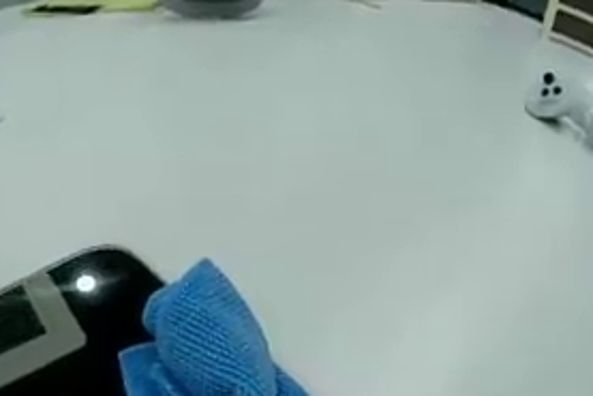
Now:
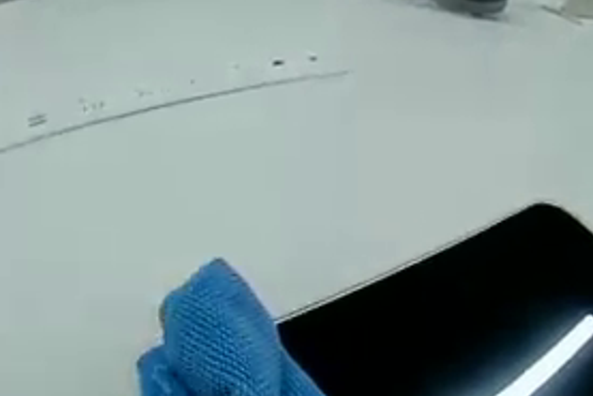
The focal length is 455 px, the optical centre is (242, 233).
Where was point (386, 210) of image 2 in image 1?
out of view
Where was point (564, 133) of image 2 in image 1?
[236, 136]
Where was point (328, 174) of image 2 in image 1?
out of view
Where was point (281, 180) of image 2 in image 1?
out of view
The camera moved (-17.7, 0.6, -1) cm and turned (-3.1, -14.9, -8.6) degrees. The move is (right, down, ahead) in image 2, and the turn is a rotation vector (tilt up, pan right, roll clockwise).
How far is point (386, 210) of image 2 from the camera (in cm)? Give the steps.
Same point in image 1: out of view, so can't triangulate
Depth ≈ 22.0 cm
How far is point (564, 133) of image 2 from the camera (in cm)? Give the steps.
Same point in image 1: (236, 136)
Lens distortion: too large to triangulate
Depth ≈ 29.3 cm
